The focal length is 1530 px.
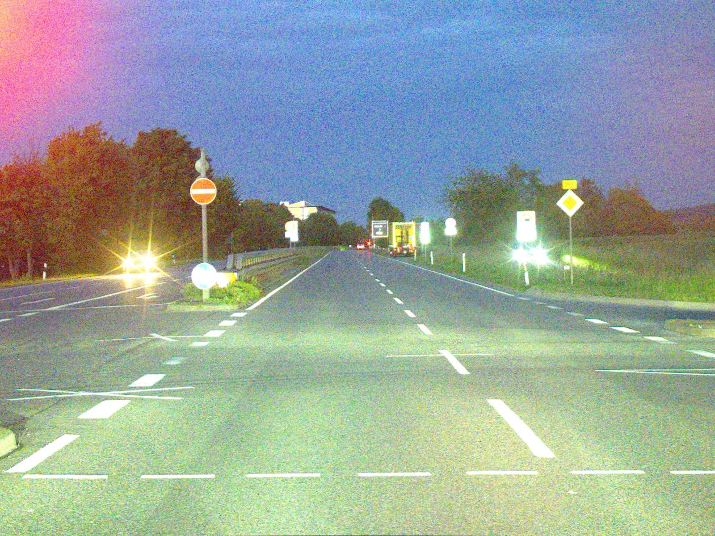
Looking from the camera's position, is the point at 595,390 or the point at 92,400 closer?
the point at 92,400

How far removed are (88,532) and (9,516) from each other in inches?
25.5

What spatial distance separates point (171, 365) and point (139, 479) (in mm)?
9205

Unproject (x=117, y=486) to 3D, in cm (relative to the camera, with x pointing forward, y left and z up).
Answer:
(956, 150, -136)

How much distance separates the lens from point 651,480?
9854 millimetres

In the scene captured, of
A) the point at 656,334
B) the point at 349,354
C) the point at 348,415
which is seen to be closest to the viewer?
the point at 348,415

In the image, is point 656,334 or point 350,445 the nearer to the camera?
point 350,445

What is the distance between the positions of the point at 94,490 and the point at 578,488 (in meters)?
2.99

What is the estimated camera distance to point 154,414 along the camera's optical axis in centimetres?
1370

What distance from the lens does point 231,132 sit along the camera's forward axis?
115 ft

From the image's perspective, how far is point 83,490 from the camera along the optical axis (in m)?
9.37

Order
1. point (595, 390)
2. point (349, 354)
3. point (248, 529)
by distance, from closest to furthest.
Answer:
point (248, 529)
point (595, 390)
point (349, 354)

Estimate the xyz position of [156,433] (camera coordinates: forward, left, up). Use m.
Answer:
(12.24, 1.61, -1.32)

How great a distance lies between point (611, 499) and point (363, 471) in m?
1.87

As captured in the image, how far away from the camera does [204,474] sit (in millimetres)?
10233

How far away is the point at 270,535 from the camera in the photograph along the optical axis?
8.02 meters

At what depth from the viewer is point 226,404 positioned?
14629mm

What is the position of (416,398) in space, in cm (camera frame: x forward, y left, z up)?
(1510, -58, -128)

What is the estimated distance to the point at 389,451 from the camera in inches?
443

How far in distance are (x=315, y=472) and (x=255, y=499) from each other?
3.79ft

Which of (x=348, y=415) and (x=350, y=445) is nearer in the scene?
(x=350, y=445)

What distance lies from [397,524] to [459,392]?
747cm

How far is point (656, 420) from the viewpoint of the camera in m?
13.3
